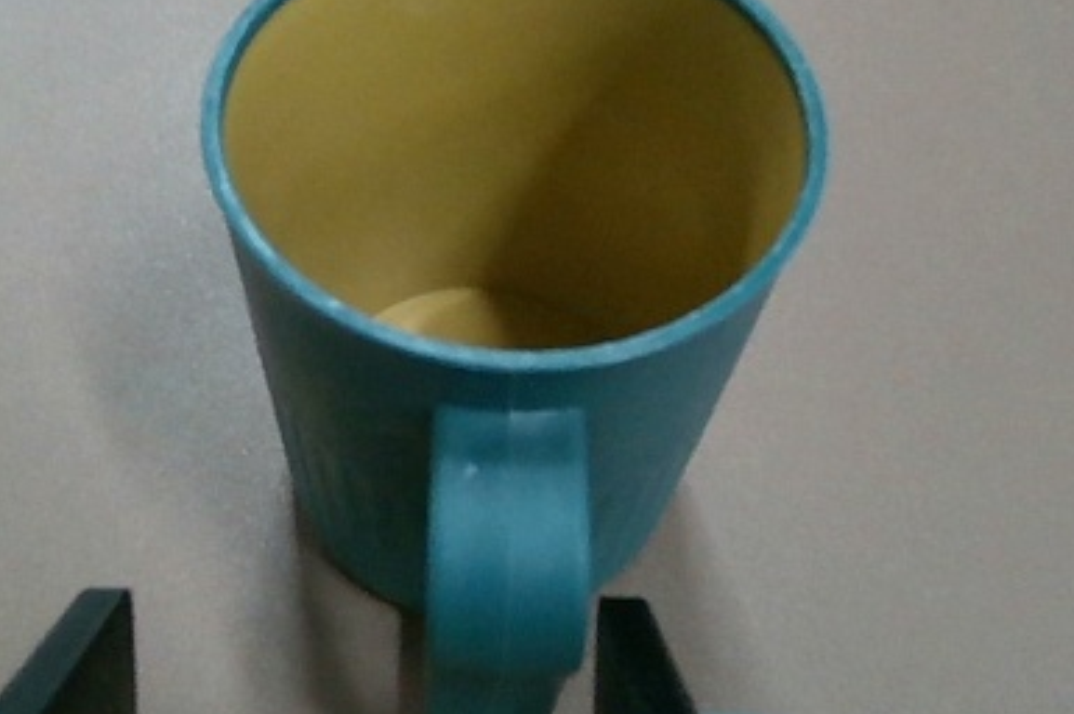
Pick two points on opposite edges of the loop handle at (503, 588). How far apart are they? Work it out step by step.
Physical span ≈ 1.8 cm
Opposite edges: (425, 587), (592, 591)
Apparent span = √((592 − 425)² + (591 − 587)²) = 167 px
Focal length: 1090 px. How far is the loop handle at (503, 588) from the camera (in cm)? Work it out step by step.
Distance = focal length × physical span / apparent span = 1090 × 1.8 / 167 = 11.7 cm
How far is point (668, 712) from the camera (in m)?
0.12
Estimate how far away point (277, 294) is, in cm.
12.9
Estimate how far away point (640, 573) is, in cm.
20.4
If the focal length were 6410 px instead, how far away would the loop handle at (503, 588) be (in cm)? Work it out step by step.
Distance = focal length × physical span / apparent span = 6410 × 1.8 / 167 = 69.1 cm
